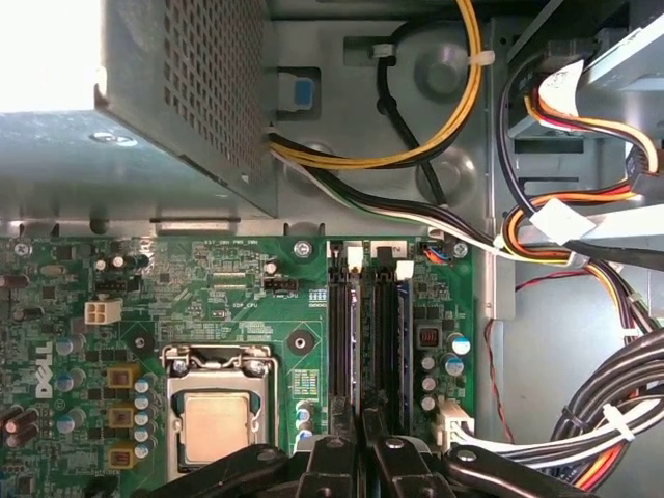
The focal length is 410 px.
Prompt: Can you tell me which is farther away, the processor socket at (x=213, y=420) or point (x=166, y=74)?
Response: processor socket at (x=213, y=420)

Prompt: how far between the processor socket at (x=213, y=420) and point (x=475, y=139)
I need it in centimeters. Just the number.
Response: 18.2

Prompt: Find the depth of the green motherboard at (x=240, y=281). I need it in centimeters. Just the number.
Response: 19.2

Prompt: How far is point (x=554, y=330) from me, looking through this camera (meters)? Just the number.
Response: 0.205

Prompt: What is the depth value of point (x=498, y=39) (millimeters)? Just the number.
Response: 195

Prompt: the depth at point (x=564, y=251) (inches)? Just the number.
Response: 6.5

